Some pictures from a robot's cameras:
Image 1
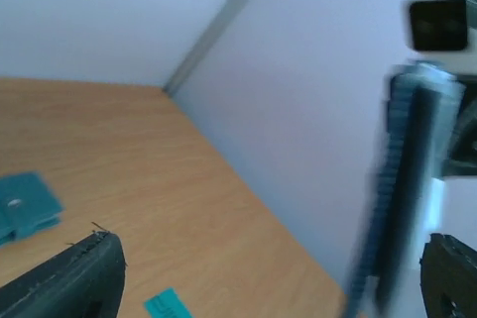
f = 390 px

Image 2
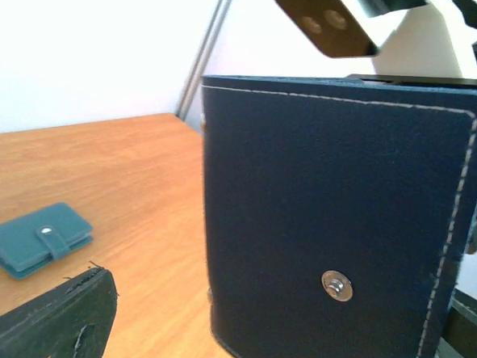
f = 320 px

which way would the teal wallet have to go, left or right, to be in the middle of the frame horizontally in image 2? Right
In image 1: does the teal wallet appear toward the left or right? Left
